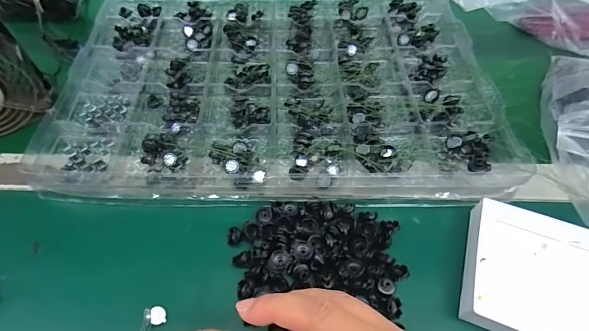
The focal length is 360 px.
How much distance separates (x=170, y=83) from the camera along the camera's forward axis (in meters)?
0.38

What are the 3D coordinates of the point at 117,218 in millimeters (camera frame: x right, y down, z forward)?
(-163, 48, 316)

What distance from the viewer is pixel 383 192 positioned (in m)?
0.34

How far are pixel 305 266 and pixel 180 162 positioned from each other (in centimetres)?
14.6

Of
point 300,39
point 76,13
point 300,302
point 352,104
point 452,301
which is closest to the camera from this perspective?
point 300,302

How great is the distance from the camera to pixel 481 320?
27.2cm

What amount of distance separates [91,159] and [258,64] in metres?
0.20

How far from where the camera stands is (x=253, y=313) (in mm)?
186

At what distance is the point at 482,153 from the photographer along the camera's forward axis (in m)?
0.33

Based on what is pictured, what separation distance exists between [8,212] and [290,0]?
41.1 cm

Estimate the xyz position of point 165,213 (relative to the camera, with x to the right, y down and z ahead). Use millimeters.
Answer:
(-119, 44, 320)

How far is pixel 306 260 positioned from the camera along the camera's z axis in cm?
28.8

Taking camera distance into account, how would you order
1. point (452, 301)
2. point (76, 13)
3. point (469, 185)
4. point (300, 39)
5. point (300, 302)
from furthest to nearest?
point (76, 13) → point (300, 39) → point (469, 185) → point (452, 301) → point (300, 302)

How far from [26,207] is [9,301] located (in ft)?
0.29

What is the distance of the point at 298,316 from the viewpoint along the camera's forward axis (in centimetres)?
17.3

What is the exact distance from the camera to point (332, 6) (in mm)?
471

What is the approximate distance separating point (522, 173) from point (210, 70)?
12.49 inches

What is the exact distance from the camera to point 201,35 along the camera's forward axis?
0.43m

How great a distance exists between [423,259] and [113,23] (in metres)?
0.45

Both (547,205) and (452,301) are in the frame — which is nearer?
(452,301)

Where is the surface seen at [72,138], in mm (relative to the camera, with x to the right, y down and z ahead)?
(-217, -26, 333)

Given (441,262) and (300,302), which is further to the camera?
(441,262)

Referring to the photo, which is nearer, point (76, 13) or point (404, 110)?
point (404, 110)
